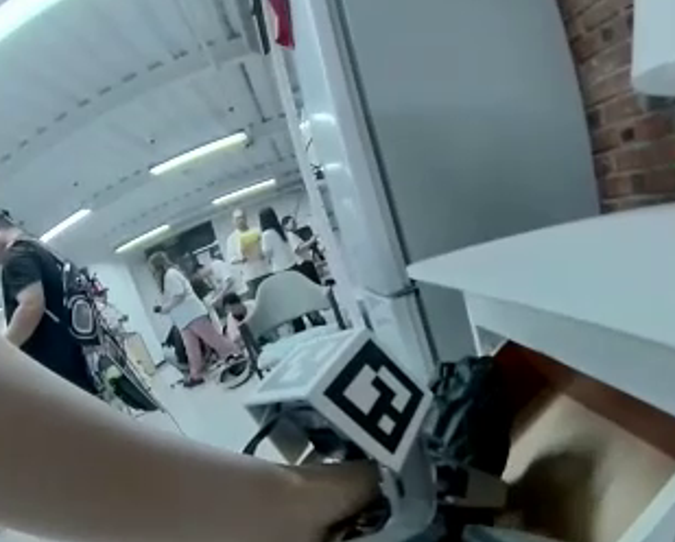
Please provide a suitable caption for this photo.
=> A hand-held gripper with a marker block operates beside an open drawer while several people stand in the bright room behind it.
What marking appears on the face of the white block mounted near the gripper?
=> It bears a black and white square marker pattern resembling a fiducial tag.
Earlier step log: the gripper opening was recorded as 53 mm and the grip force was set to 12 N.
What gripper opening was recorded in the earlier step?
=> The recorded gripper opening was 53 mm.
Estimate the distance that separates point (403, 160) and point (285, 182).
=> 465.0 centimeters
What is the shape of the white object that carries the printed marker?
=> It is shaped like a cube or box with flat faces.
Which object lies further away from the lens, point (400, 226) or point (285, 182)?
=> point (285, 182)
